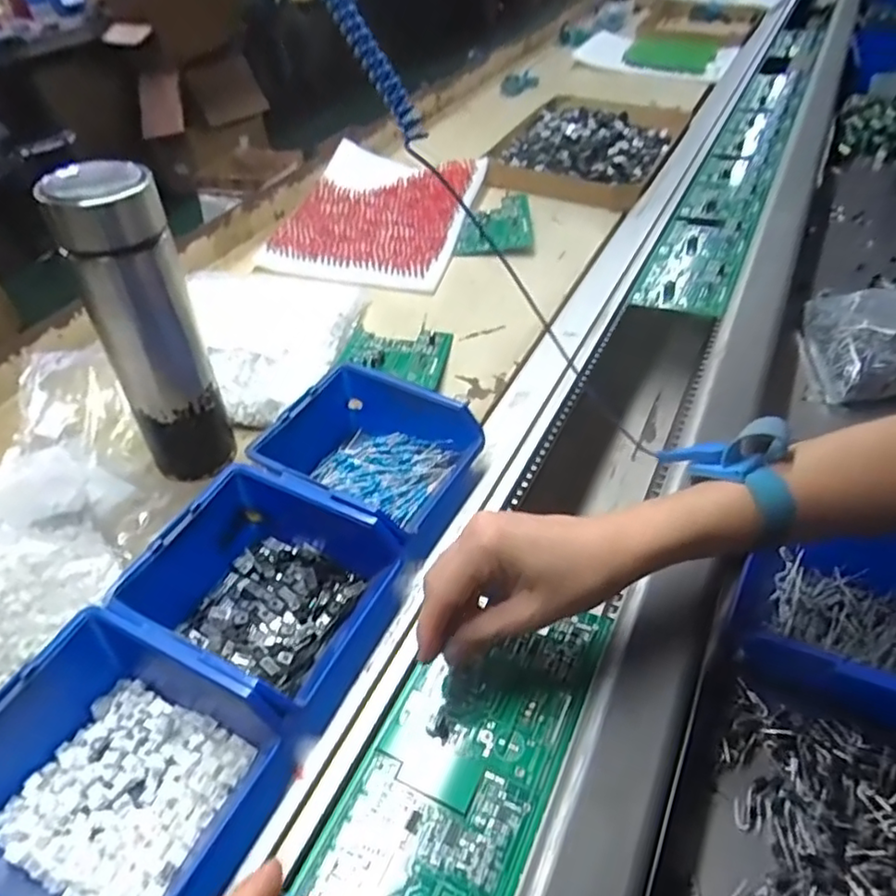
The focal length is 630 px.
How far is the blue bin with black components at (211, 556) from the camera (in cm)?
38.0
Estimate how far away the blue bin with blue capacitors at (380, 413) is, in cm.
45.7
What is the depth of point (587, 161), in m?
0.91
